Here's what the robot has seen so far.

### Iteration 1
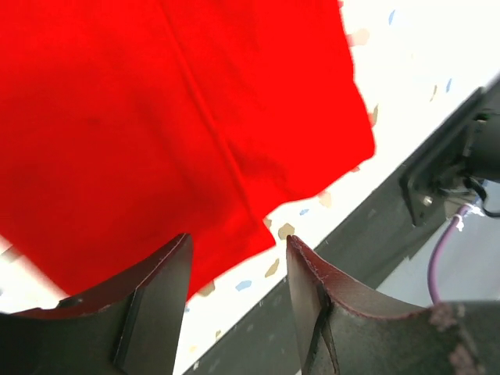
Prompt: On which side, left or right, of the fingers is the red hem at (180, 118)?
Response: Left


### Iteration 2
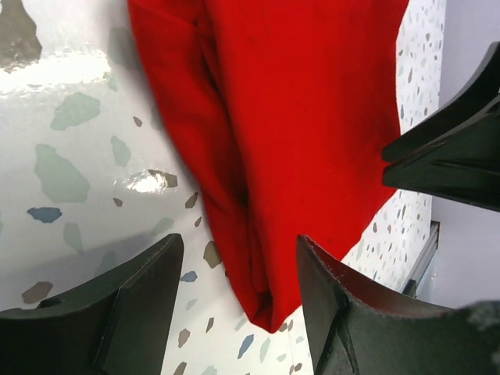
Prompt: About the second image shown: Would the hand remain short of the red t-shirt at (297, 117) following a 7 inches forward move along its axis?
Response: No

